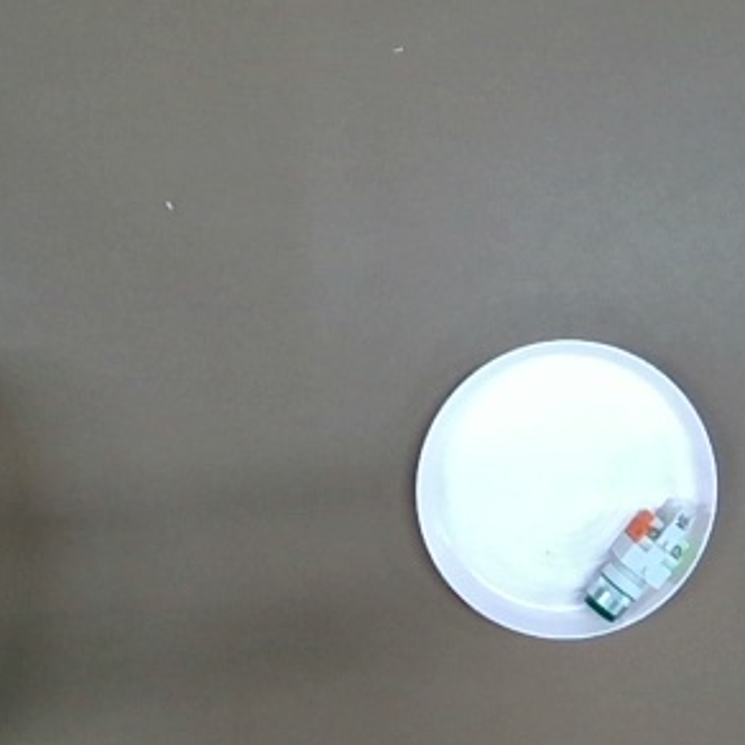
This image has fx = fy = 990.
true width of the white plate = 0.187 metres.
depth of the white plate = 0.616 metres.
